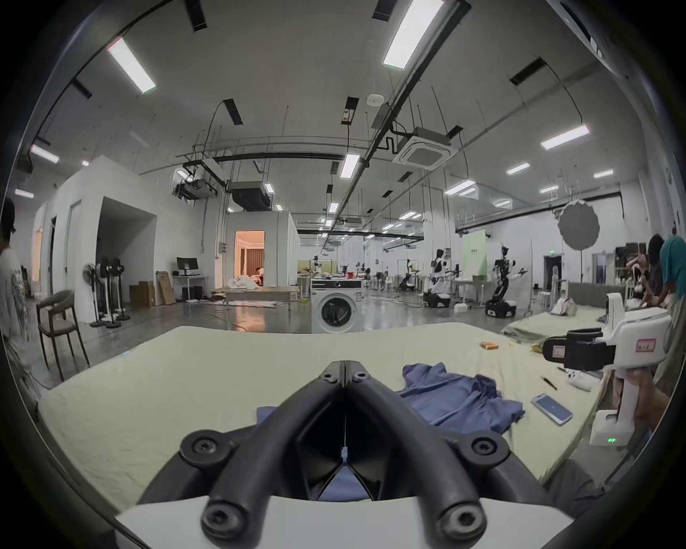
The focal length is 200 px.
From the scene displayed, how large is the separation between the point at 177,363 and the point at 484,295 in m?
6.380

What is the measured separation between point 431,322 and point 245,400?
3.697m

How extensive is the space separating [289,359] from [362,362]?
1.035ft

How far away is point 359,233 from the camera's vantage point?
29.212 feet

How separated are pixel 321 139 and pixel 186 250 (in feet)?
18.528

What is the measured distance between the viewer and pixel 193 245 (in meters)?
5.502

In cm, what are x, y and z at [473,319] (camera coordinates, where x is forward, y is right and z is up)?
(355.8, 267.3, -91.7)

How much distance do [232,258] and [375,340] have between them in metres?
7.059

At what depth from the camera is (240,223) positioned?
6.691 metres

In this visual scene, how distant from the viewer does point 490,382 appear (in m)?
0.432

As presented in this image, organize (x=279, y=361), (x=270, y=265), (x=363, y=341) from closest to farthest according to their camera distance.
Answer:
1. (x=279, y=361)
2. (x=363, y=341)
3. (x=270, y=265)

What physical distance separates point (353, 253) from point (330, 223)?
175.6 cm

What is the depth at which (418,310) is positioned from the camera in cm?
471.8

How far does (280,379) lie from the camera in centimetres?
63.0

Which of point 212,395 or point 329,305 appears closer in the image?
point 212,395

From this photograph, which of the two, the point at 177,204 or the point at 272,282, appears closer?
the point at 177,204

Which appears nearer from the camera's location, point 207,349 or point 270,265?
point 207,349

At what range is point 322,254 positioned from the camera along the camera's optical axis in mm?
8830

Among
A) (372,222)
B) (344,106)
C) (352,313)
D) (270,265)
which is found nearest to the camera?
(352,313)

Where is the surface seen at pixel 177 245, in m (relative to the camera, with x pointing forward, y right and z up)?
(4.654, -4.933, 0.865)

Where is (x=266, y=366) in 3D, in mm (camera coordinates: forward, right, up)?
(713, -306, -365)

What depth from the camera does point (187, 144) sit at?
4.711m

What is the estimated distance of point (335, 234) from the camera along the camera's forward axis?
869.4 centimetres
